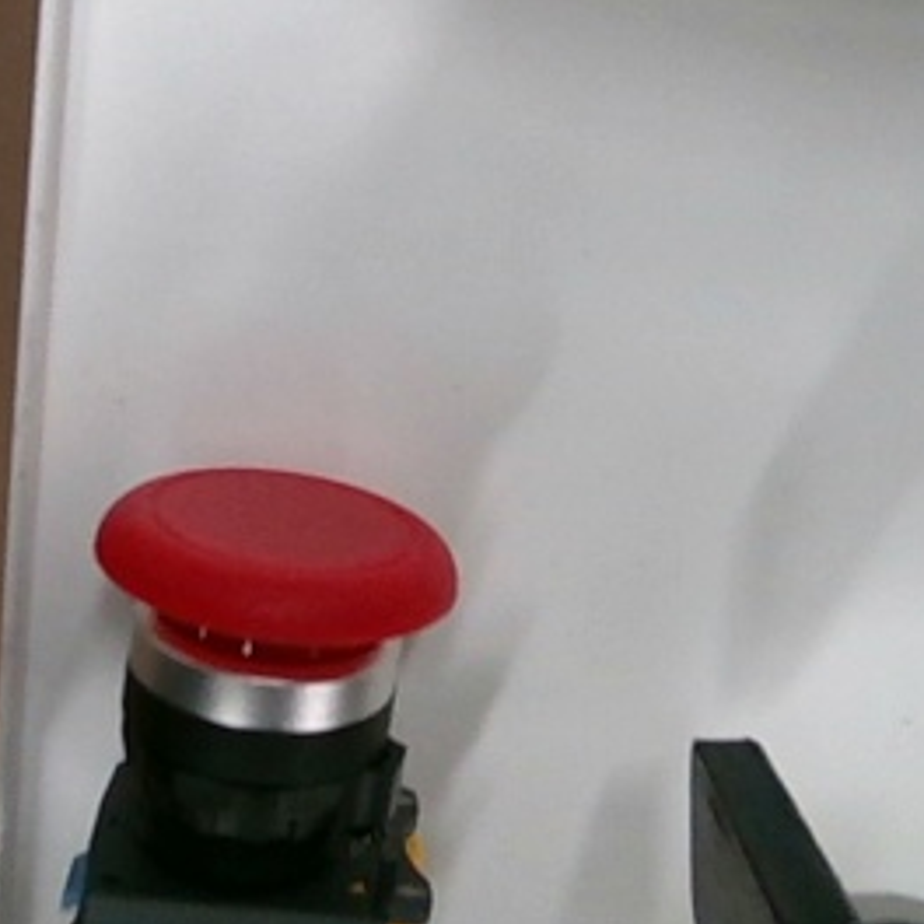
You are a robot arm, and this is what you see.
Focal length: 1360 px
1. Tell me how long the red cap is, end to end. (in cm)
3.7 centimetres
